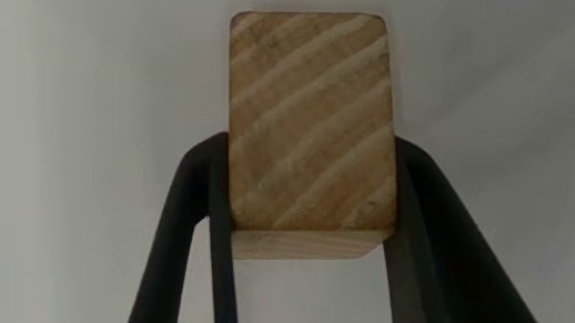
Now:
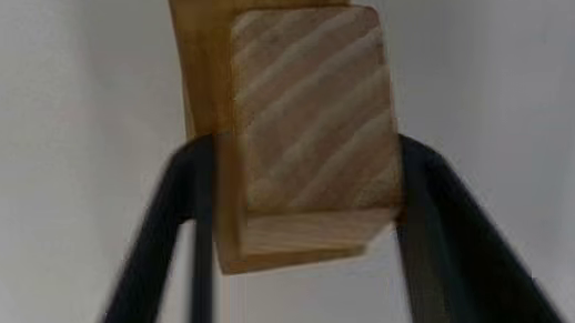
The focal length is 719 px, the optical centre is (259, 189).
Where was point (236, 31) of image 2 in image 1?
moved
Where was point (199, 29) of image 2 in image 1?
moved
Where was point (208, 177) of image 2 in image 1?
on the gripper
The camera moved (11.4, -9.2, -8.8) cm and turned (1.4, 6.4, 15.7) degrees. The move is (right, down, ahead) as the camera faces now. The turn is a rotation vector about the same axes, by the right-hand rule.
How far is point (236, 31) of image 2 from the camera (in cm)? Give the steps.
Match in image 1: it moved, so can't triangulate
Depth by eye ≈ 10.5 cm
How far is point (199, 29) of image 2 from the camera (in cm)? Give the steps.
Match in image 1: it moved, so can't triangulate
Depth by eye ≈ 11.3 cm
